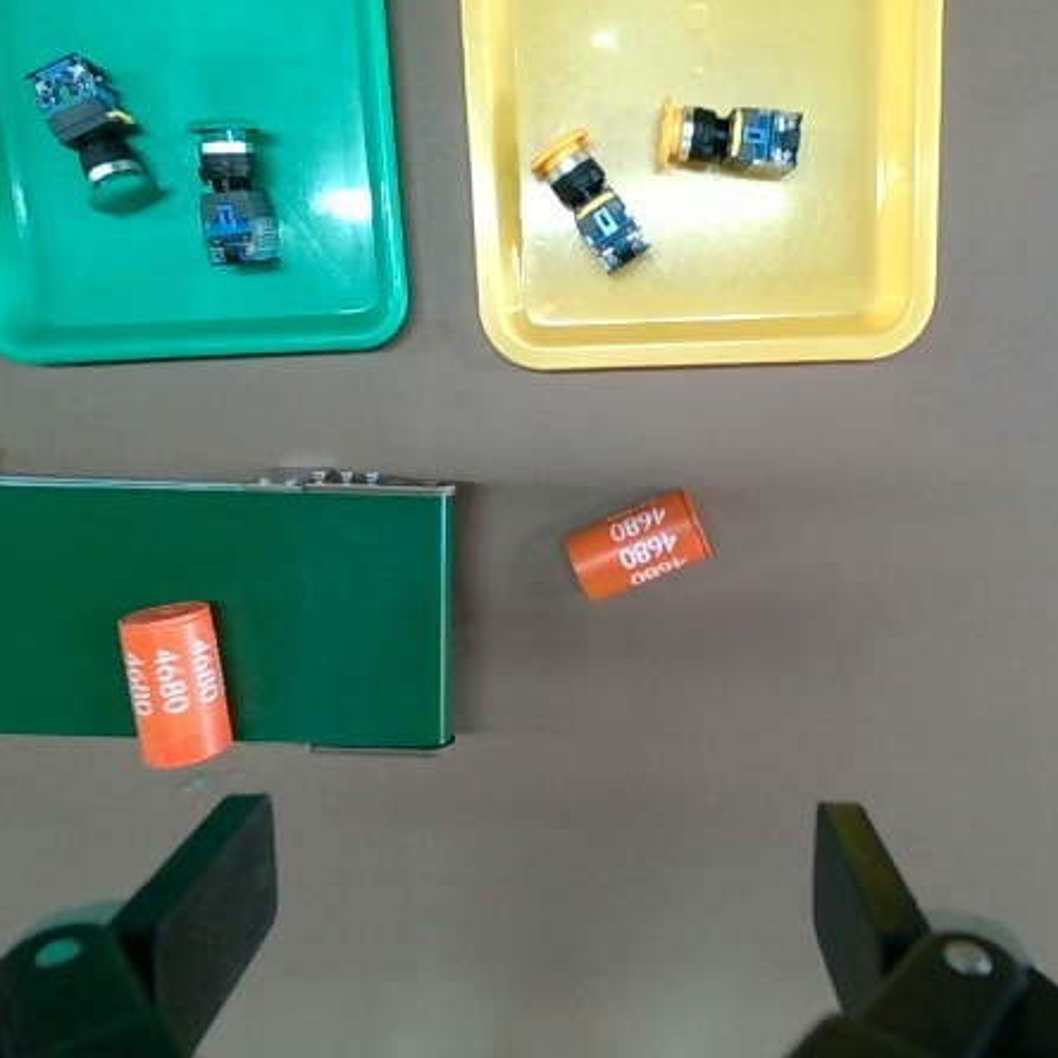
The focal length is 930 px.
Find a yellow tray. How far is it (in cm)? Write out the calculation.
Pixel: (720, 10)
Endpoints: (473, 141), (937, 141)
Span in pixels = 937 - 473 = 464 px
Actual span ≈ 26.5 cm
Depth = focal length · actual span / span in pixels = 930 · 26.5 / 464 = 53.1 cm
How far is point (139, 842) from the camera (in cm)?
61.9
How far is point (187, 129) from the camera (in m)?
0.535
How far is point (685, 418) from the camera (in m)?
0.570
